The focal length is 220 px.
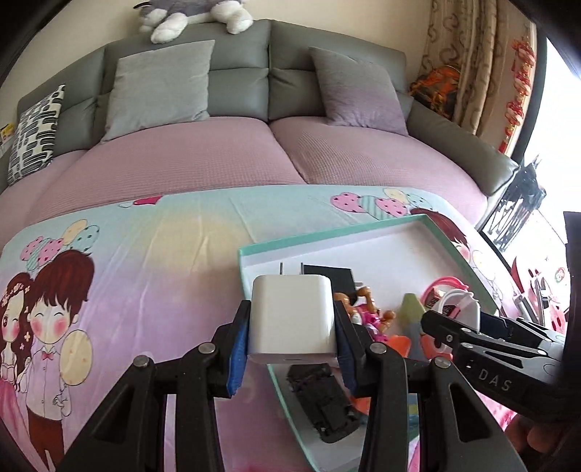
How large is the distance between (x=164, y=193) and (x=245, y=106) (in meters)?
0.60

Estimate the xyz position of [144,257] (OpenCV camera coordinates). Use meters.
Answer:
(-0.178, 0.009, 0.232)

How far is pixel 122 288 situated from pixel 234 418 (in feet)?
0.60

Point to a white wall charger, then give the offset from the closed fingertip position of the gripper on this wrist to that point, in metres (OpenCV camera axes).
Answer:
(291, 327), offset (0.001, 0.000, -0.034)

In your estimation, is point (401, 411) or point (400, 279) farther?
point (400, 279)

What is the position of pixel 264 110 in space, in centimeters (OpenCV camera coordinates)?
(-10.4, -57.3, 78.4)

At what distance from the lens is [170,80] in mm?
513

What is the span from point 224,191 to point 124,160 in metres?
0.34

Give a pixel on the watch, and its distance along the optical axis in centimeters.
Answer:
(461,305), 15.5 centimeters

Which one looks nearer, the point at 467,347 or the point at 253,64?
the point at 467,347

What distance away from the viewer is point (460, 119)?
838 millimetres

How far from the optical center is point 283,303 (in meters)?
0.10

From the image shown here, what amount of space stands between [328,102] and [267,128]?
24.9 cm

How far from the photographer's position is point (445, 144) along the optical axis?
75.4 cm

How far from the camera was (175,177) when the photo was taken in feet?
1.23

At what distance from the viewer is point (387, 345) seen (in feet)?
0.25

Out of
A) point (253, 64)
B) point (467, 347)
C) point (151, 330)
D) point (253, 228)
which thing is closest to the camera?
point (467, 347)

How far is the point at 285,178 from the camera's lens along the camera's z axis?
441 mm

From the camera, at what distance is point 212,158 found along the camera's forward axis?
436mm

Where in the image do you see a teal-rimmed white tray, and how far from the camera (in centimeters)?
(327, 238), 26.2 centimeters
